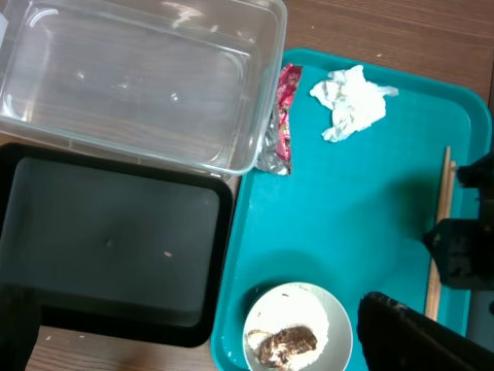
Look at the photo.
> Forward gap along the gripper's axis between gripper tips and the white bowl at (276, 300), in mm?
223 mm
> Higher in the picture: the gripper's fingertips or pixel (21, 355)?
the gripper's fingertips
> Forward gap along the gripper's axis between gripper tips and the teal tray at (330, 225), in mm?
283 mm
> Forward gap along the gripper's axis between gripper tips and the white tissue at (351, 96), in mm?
339 mm
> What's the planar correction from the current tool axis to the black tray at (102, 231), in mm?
116 mm to the left, 150 mm down
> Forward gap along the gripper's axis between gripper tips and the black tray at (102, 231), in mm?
262 mm
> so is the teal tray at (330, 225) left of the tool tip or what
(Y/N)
N
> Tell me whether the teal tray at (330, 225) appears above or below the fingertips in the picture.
above
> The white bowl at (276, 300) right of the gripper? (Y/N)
Y
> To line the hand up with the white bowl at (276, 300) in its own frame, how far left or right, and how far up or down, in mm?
89 mm to the right, 221 mm down
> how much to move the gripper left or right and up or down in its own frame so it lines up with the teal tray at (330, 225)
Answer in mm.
163 mm to the right, 155 mm down
